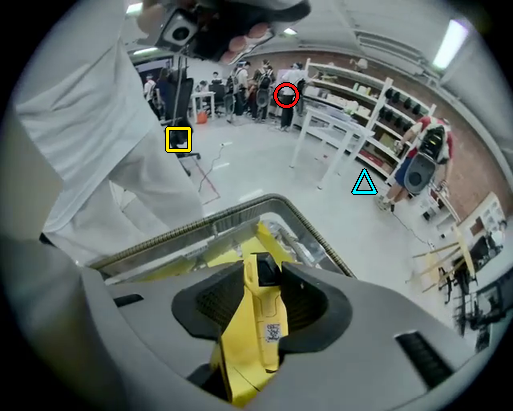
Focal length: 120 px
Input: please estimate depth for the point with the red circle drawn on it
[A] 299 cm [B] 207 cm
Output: B
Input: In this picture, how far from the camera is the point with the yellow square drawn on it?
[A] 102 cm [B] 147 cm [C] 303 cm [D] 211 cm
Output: A
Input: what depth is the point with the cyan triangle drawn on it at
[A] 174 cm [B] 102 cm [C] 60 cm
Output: A
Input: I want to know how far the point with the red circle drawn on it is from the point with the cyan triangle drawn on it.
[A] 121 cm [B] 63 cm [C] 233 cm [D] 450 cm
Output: C
